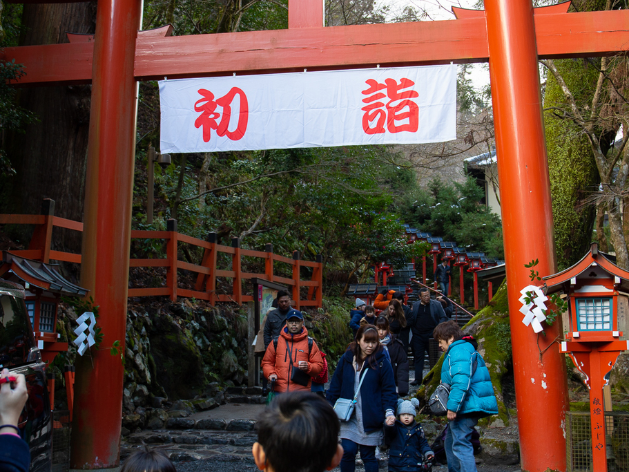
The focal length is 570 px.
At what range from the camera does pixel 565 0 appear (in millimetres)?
5979

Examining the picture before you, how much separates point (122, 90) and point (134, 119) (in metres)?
0.34

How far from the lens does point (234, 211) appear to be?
48.8ft

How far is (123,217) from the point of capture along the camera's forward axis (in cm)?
633

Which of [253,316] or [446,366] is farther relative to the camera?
[253,316]

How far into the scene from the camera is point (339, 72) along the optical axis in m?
6.35

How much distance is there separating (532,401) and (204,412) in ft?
17.5

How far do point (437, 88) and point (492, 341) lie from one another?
397 cm

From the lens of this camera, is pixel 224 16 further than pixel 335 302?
No

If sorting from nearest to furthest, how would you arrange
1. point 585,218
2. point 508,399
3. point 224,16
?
point 508,399 → point 585,218 → point 224,16

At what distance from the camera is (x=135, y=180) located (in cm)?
1354

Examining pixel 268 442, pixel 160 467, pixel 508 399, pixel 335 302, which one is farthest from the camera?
pixel 335 302

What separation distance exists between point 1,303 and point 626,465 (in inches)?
216

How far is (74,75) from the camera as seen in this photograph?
21.9 feet

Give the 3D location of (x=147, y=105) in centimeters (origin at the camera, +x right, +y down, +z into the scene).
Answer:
(-395, -309, 1354)

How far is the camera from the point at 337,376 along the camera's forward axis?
16.4 ft

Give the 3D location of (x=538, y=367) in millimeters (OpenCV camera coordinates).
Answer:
(2094, 1228, 5331)

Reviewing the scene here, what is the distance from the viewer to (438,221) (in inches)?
1196

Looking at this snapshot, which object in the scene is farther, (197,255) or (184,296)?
(197,255)

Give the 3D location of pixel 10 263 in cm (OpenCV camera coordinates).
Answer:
(-263, 24, 497)

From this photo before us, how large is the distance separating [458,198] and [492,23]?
988 inches

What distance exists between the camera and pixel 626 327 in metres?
4.97

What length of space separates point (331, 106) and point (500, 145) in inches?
73.6
